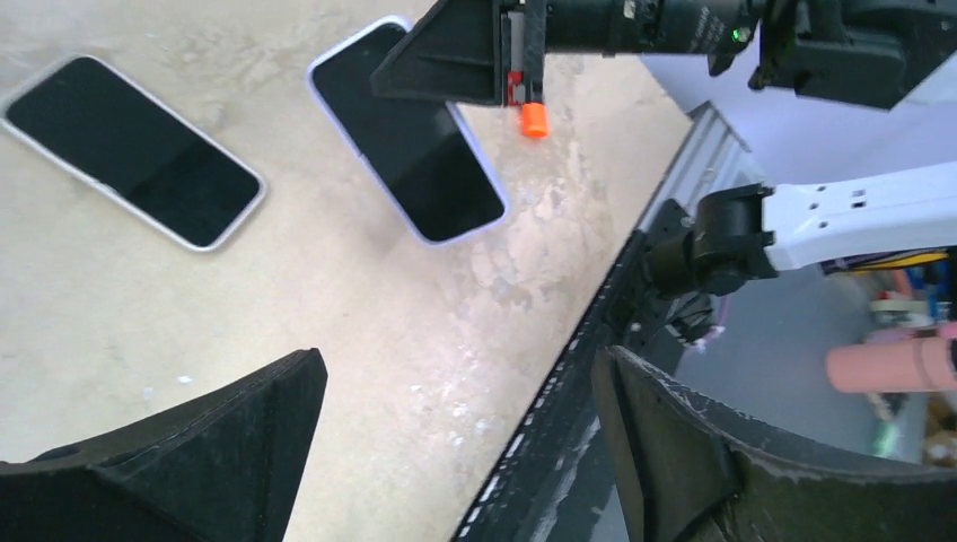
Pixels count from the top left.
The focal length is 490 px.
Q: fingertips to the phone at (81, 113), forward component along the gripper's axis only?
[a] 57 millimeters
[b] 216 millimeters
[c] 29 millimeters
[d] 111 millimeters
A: [b] 216 millimeters
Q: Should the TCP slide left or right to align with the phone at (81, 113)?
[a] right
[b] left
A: [b] left
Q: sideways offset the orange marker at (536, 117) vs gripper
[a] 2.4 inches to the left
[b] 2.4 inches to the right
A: [b] 2.4 inches to the right
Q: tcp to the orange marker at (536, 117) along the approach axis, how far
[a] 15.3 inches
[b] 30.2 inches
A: [a] 15.3 inches
